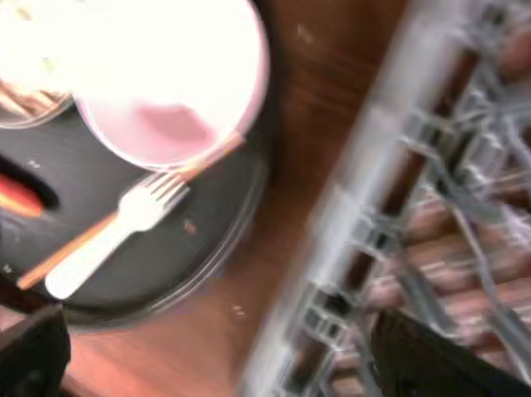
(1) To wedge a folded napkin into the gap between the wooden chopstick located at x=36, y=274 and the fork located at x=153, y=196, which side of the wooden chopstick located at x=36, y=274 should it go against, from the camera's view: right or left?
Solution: Right.
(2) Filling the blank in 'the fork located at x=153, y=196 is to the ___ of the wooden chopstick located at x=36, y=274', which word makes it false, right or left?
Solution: Left.
